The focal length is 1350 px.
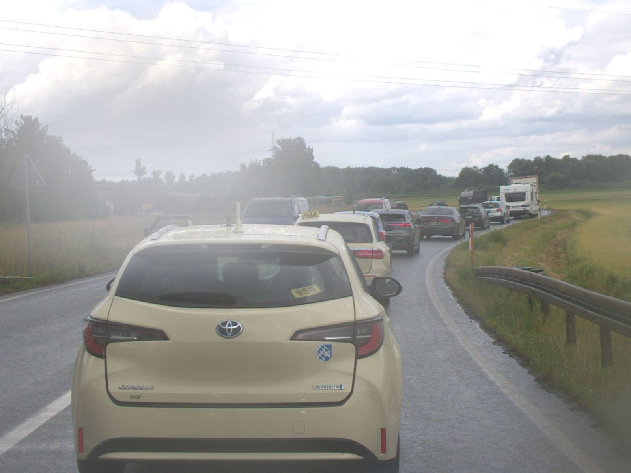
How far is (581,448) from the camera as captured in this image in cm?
885

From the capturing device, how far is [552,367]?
41.5 ft

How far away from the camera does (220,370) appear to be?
21.3ft

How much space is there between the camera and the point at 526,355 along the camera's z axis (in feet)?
47.2

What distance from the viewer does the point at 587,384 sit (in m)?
11.4

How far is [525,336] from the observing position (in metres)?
15.7

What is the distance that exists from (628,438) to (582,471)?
1108 mm

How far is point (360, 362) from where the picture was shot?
648 centimetres

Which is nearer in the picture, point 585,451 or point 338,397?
point 338,397

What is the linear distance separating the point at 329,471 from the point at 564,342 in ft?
28.2

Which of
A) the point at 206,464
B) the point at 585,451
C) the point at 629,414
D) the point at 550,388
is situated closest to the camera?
the point at 206,464

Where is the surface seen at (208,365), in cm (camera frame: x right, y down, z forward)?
(-51, 61, 641)

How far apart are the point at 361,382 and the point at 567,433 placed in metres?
3.47

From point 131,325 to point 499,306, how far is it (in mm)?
13848

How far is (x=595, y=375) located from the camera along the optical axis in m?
11.6

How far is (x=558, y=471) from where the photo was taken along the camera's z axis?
8137mm

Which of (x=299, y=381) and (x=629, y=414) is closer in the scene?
(x=299, y=381)

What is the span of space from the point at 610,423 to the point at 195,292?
373cm

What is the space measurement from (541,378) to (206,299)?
21.7 ft

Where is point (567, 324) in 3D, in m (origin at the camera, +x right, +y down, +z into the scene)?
(3.00, 1.05, 16.14)

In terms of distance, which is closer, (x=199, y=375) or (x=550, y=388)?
(x=199, y=375)

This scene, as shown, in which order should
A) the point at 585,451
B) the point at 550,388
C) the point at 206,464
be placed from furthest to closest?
the point at 550,388
the point at 585,451
the point at 206,464

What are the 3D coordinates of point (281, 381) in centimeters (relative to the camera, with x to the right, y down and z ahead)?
(-16, 69, 648)
